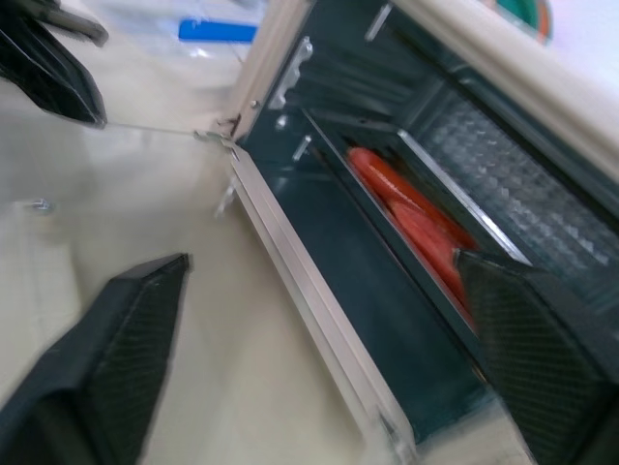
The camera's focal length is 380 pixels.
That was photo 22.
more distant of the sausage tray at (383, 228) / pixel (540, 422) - the sausage tray at (383, 228)
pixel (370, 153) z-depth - 0.267 m
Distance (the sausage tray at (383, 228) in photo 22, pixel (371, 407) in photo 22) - 0.108 m
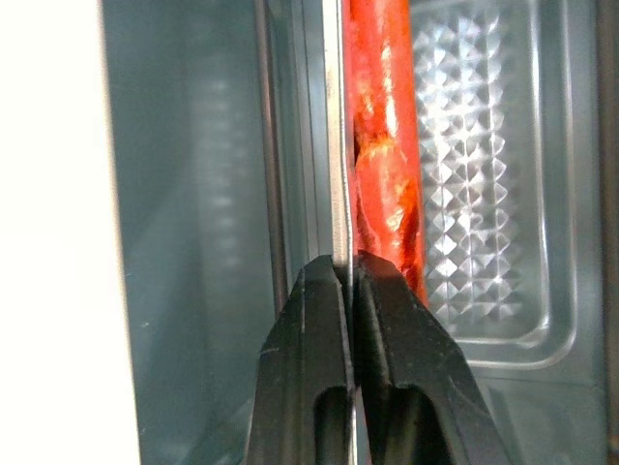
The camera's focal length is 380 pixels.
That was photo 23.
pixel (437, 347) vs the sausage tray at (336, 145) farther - the sausage tray at (336, 145)
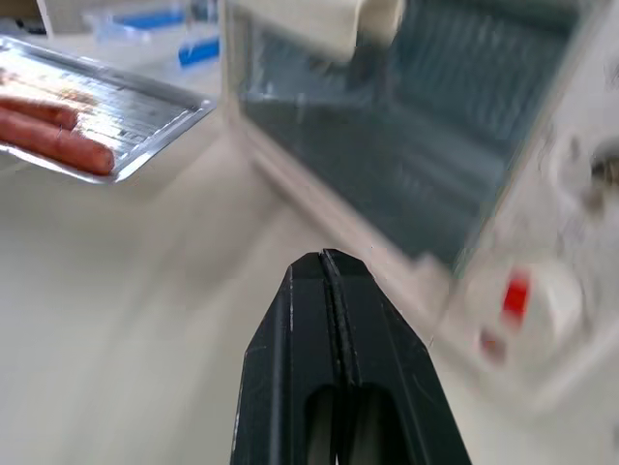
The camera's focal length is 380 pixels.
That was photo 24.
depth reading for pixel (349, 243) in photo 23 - 0.080 m
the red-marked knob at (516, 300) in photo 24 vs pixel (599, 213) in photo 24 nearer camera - pixel (599, 213) in photo 24
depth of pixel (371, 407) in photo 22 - 0.193 m
